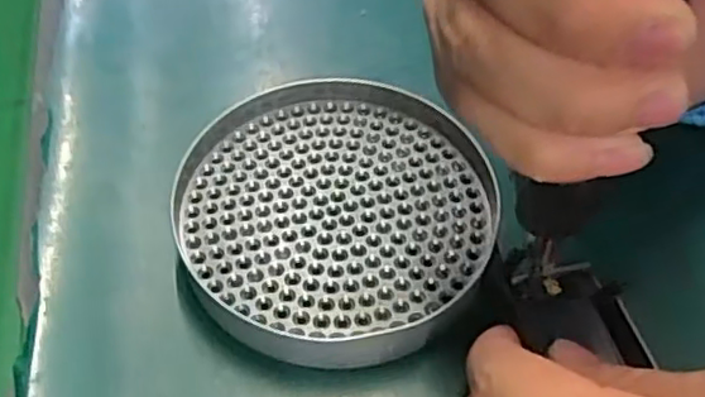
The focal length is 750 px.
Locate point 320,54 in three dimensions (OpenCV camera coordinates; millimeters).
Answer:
(-15, -67, 346)

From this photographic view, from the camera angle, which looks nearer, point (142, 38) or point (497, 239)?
point (497, 239)

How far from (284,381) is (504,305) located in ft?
0.25

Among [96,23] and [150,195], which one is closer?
[150,195]

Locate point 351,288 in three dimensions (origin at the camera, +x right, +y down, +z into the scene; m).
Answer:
(-0.001, 0.030, 0.255)

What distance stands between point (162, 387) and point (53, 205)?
88mm

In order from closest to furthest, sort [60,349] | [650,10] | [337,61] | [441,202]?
[650,10]
[60,349]
[441,202]
[337,61]

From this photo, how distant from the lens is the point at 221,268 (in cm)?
25.9

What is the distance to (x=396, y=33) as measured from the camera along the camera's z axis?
1.164 feet

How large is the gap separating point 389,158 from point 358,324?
2.85 inches

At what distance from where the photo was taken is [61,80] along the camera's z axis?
32.2cm

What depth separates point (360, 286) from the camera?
256mm

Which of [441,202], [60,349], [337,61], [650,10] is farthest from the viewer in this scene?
[337,61]

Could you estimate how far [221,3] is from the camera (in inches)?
14.61

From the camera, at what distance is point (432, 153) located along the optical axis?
29.3 cm

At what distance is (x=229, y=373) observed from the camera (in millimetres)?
246

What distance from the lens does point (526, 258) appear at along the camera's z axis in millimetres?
258

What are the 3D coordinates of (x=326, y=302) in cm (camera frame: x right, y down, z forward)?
(-0.9, 3.5, 25.1)

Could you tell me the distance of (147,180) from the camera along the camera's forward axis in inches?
11.66

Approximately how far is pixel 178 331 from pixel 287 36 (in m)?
0.16

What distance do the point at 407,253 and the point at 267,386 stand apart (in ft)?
0.22

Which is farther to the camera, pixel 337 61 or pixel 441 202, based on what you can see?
pixel 337 61

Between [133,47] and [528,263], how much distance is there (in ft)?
0.68
